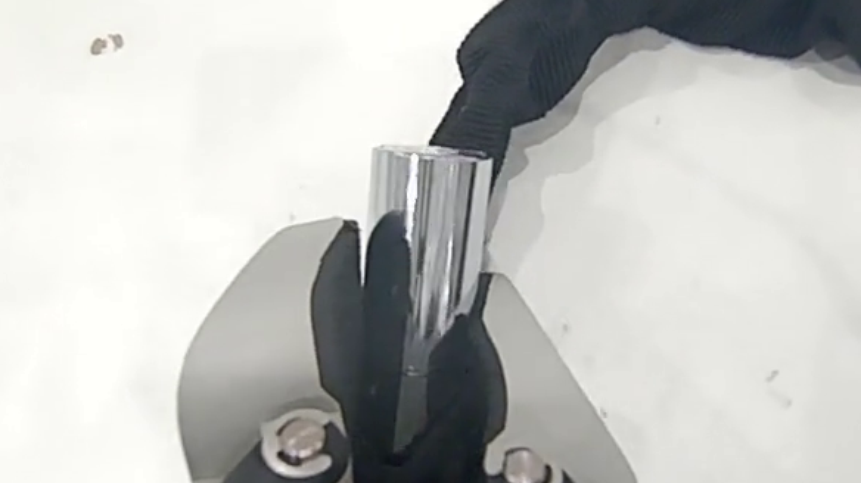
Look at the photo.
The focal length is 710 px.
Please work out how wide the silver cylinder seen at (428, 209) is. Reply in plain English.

The true width of the silver cylinder seen at (428, 209) is 17 millimeters.

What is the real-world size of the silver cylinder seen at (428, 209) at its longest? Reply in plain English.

End to end, the silver cylinder seen at (428, 209) spans about 46 millimeters.

